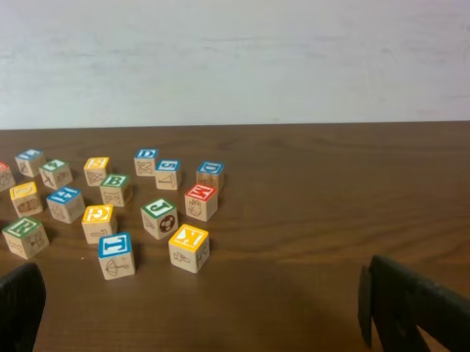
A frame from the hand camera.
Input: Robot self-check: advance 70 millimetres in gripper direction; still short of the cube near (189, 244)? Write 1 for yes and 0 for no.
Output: 1
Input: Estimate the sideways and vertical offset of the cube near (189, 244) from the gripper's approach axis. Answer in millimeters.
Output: 10 millimetres to the left, then 114 millimetres down.
